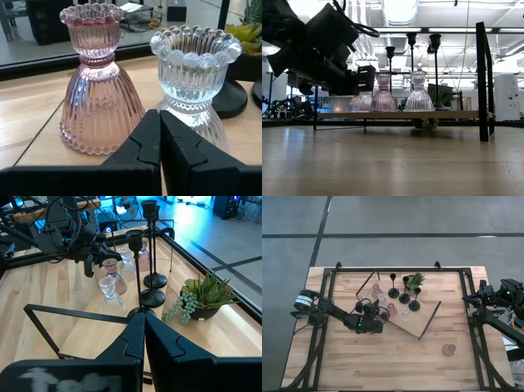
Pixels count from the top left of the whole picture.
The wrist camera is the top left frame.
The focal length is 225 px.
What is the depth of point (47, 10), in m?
2.542
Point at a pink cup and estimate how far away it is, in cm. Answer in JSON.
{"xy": [98, 93], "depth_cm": 15.6}
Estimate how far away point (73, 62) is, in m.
0.358
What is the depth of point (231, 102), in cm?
19.6
